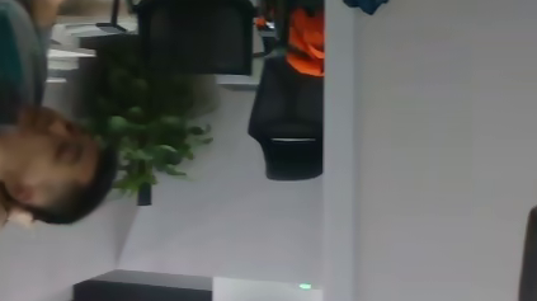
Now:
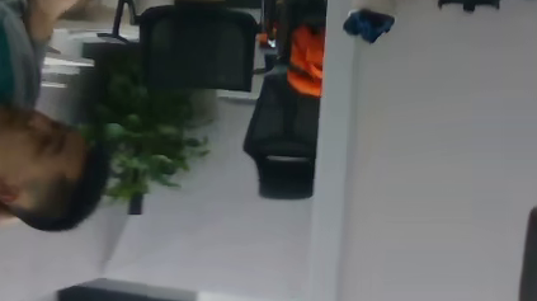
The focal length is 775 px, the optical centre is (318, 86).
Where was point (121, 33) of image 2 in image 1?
[119, 22]
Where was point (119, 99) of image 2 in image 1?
[122, 92]
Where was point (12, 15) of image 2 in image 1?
[15, 6]
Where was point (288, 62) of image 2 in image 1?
[287, 44]
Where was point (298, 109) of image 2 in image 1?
[300, 91]
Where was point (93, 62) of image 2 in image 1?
[94, 52]
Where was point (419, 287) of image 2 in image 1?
[432, 250]
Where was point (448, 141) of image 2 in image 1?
[453, 105]
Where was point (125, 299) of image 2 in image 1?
[140, 289]
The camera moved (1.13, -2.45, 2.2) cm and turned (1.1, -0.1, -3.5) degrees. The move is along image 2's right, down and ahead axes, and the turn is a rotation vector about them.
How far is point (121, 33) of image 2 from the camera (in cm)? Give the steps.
Match in image 1: (119, 22)
Lens distortion: small
Without the rotation = (119, 22) rotated by (-1.1, 0.1, 3.5) degrees = (125, 25)
Disparity in y = 25 - 33 = -8 px, too small to triangulate
Depth by eye: about 310.7 cm
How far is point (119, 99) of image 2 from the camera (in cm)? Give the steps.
Match in image 1: (122, 92)
Lens distortion: small
Without the rotation = (122, 92) rotated by (-1.1, 0.1, 3.5) degrees = (123, 95)
Disparity in x = 123 - 119 = 4 px, too small to triangulate
Depth by eye: about 458.7 cm
